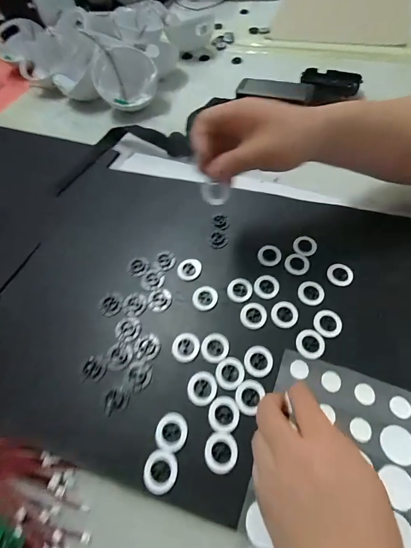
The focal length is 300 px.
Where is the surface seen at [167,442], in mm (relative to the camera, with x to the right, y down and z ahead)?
(-34, 150, 285)

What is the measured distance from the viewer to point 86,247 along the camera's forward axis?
511 millimetres

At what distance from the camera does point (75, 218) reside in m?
0.497

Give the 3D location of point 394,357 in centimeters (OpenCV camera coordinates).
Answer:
(19.0, 8.2, 30.0)

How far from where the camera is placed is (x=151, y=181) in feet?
1.578

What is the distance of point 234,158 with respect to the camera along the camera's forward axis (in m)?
0.268

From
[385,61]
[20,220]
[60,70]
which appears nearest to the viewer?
[20,220]

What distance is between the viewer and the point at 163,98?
591 millimetres

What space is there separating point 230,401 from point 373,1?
1404 millimetres

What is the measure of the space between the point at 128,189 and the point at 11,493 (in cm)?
38.9

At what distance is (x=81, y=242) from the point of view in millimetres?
508

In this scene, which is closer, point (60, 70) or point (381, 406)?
point (381, 406)

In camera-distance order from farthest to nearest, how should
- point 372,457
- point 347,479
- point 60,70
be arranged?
point 60,70 > point 372,457 > point 347,479

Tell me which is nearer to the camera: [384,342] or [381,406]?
[381,406]

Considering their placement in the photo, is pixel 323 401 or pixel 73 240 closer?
pixel 323 401

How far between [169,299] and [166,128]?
354mm

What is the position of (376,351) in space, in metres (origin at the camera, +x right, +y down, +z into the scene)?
(0.175, 0.078, 0.305)

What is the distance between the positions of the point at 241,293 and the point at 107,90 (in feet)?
1.606

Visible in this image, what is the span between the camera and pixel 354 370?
297 millimetres

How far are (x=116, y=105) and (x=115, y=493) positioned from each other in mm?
575

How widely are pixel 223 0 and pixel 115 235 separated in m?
0.842

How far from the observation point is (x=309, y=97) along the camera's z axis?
484mm

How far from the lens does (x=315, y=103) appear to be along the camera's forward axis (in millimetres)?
485
